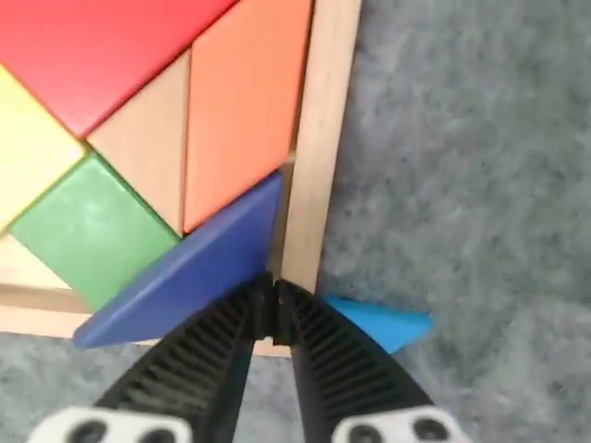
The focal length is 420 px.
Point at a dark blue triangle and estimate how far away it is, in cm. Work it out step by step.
Position in the image: (224, 253)
Edge pixels: (92, 346), (273, 219)
Apparent span = sqrt((273 - 92)^2 + (346 - 219)^2) = 221 px
Physical span: about 5.7 cm
Depth = focal length * physical span / apparent span = 420 * 5.7 / 221 = 10.8 cm
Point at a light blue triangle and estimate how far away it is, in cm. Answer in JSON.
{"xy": [394, 329], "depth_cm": 12.5}
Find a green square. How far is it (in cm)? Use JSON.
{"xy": [89, 228], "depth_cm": 11.4}
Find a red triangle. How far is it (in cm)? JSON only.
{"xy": [85, 54], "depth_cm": 9.8}
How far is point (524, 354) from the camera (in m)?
0.14
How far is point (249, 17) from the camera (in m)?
0.09
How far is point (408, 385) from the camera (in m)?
0.09
